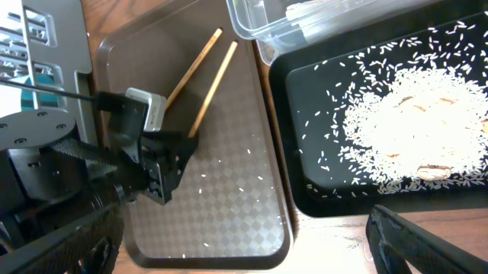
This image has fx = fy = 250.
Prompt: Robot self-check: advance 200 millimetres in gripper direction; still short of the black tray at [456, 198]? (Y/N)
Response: N

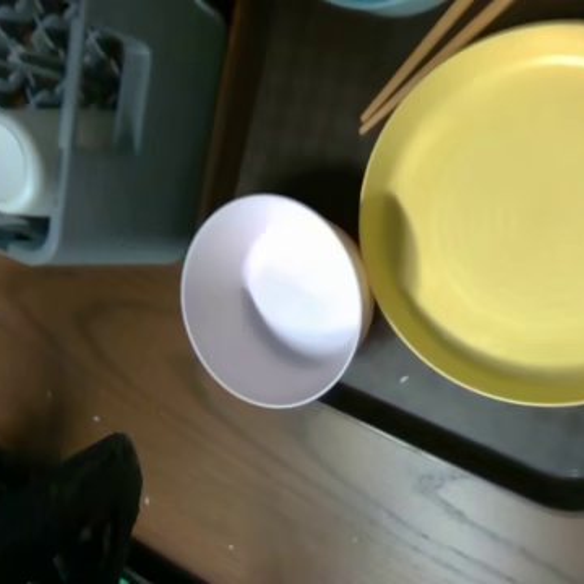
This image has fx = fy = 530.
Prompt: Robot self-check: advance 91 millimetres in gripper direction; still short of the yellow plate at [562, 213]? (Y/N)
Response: Y

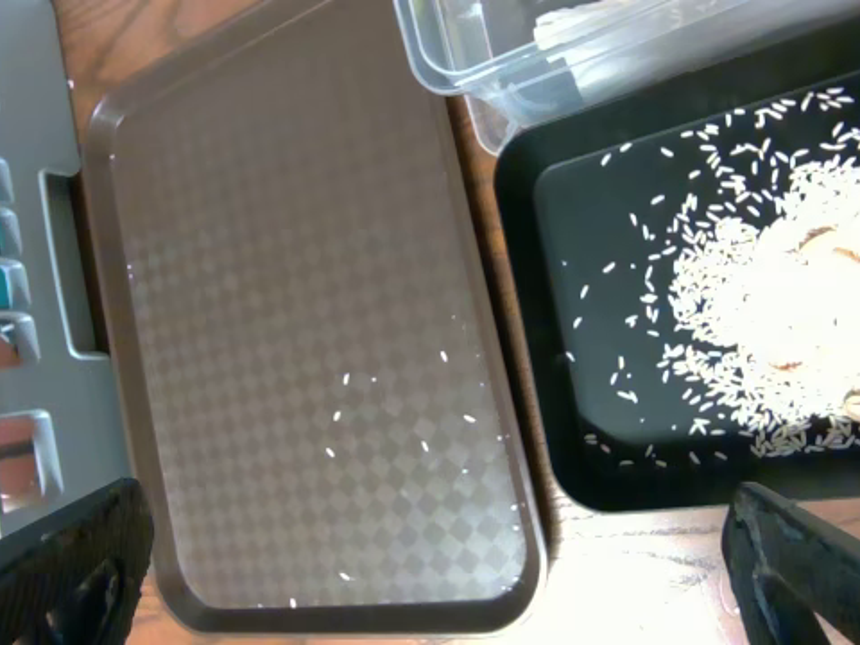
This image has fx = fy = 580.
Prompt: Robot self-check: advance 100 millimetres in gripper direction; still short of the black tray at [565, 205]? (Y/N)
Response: Y

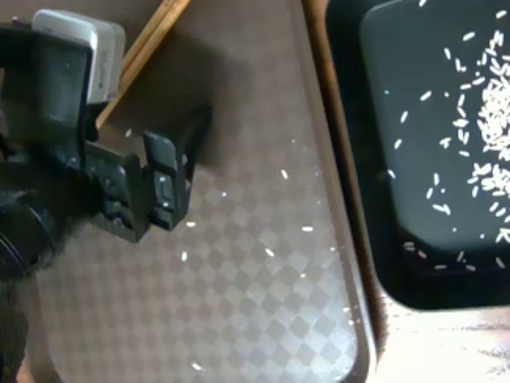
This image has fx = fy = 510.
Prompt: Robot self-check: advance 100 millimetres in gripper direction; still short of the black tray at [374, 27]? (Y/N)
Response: Y

